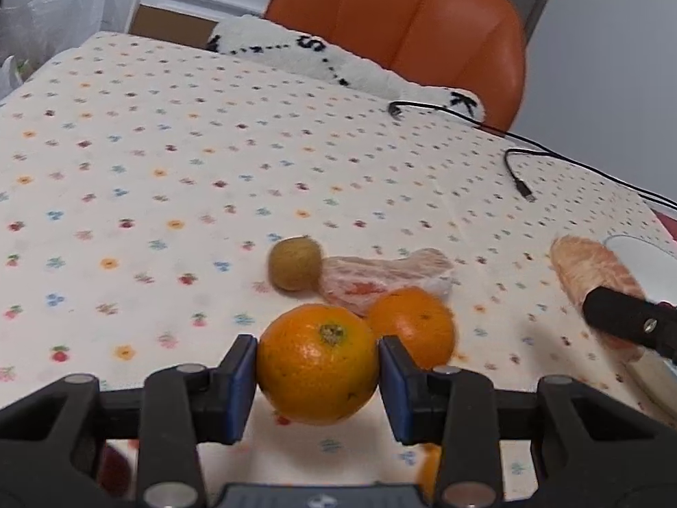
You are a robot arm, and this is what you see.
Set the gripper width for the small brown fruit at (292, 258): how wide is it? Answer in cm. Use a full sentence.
The estimated width of the small brown fruit at (292, 258) is 2.5 centimetres.
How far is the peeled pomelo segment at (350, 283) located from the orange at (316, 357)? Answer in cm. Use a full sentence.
Measured in 3D, the distance from the peeled pomelo segment at (350, 283) to the orange at (316, 357) is 10.6 centimetres.
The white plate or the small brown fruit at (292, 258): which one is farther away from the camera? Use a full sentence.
For the white plate versus the small brown fruit at (292, 258), the deeper object is the white plate.
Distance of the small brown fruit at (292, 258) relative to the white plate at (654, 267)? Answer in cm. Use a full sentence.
The distance separating the white plate at (654, 267) and the small brown fruit at (292, 258) is roughly 32.0 centimetres.
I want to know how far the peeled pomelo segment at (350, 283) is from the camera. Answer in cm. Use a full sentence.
From the viewpoint of this photo, the peeled pomelo segment at (350, 283) is 23.8 centimetres away.
